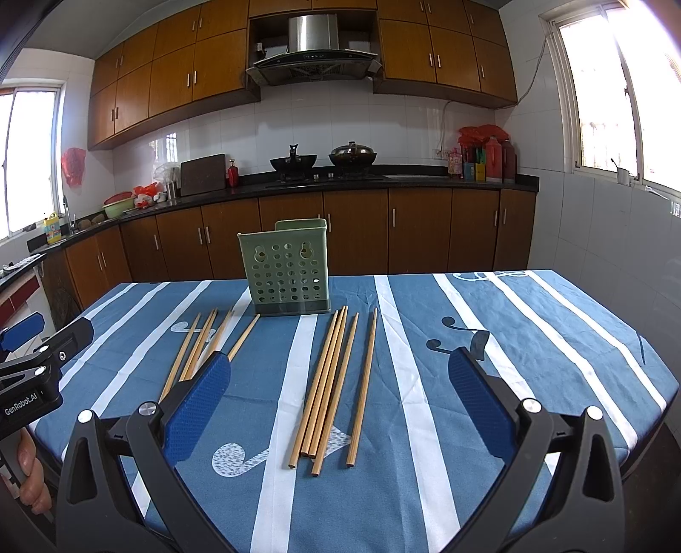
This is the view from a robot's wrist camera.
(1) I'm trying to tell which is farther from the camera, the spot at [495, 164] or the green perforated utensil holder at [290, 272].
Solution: The spot at [495, 164]
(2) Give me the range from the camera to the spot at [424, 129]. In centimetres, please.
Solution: Approx. 181.3 centimetres
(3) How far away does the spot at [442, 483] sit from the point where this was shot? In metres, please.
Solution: Approx. 0.157 metres
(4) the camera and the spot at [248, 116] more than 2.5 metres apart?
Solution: No
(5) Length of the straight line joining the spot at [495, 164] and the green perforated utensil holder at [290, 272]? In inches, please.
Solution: Approx. 73.7 inches
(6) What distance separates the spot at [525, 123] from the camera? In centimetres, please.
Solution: Approx. 138.3 centimetres
